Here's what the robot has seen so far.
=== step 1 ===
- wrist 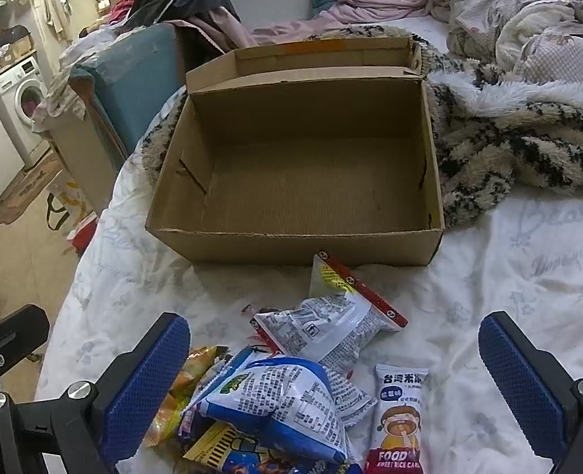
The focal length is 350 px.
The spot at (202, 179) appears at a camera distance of 447 mm.
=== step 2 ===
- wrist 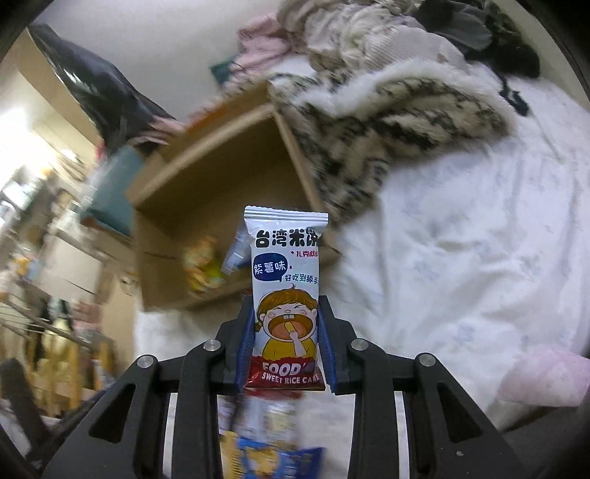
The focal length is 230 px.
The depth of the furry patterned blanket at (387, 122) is 248 mm.
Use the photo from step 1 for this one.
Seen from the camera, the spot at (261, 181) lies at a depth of 449 mm.
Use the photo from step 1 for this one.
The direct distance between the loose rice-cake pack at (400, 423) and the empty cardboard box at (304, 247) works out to 173 mm.
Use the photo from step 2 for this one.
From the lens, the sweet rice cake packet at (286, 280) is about 103 mm away.
